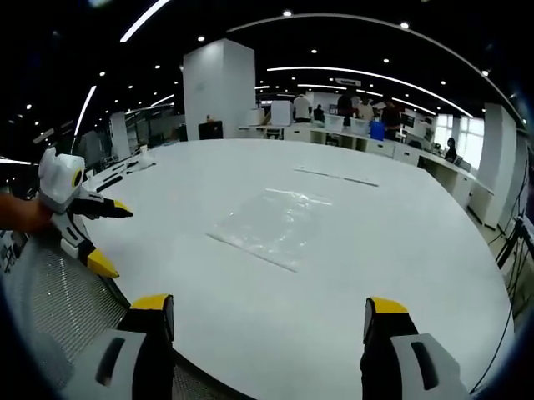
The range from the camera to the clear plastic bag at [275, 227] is 31.6 cm.
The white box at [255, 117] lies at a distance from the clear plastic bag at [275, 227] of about 255.3 cm.
